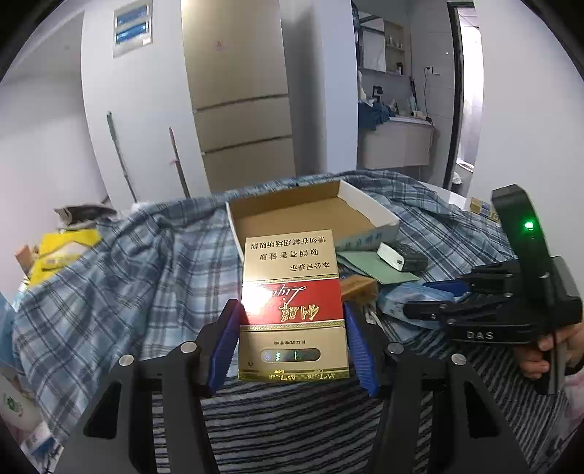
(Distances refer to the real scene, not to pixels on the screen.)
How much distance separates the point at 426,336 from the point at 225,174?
4.066 feet

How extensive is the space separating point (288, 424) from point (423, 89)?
2461 millimetres

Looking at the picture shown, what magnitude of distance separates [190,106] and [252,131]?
66.1cm

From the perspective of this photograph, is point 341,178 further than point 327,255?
Yes

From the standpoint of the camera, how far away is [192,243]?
38.0 centimetres

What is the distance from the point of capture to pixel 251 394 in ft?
0.466

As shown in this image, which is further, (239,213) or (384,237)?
(239,213)

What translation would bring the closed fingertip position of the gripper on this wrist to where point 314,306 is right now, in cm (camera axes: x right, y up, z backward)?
(1.2, 0.5, 2.1)

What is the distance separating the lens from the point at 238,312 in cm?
11.0

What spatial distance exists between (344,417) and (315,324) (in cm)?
9.3

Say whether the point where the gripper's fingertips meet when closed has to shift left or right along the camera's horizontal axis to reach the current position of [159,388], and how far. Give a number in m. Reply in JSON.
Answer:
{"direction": "left", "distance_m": 0.047}

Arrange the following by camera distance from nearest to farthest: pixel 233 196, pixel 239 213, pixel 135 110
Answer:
pixel 239 213
pixel 233 196
pixel 135 110

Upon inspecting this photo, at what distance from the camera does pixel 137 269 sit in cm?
29.5

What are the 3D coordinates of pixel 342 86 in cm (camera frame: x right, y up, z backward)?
(31.9, 100.5, -113.0)

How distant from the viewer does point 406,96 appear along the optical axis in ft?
5.337

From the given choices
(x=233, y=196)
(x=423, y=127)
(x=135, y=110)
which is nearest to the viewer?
(x=233, y=196)

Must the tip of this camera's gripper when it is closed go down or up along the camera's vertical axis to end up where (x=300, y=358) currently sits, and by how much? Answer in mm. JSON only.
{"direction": "down", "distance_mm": 18}

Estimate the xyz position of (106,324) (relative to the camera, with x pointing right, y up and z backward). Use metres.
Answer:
(-0.243, -0.103, -0.205)

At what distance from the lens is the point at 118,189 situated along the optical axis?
1.381 meters

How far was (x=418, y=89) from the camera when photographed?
5.001 ft

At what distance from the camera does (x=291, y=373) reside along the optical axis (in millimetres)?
93

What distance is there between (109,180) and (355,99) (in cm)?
194.4

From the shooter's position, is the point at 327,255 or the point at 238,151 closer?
the point at 327,255

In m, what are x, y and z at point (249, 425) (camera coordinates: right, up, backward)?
(-0.030, -0.127, -0.119)

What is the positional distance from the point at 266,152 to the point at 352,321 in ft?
4.100

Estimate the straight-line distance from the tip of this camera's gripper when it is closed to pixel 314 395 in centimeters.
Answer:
7.9

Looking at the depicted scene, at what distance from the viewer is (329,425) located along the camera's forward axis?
0.120m
